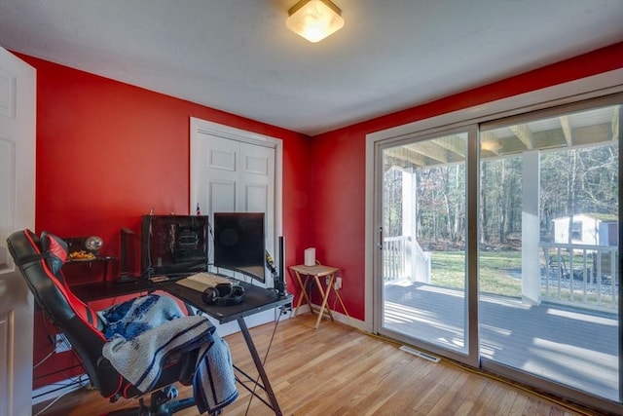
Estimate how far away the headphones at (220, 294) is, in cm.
153.5
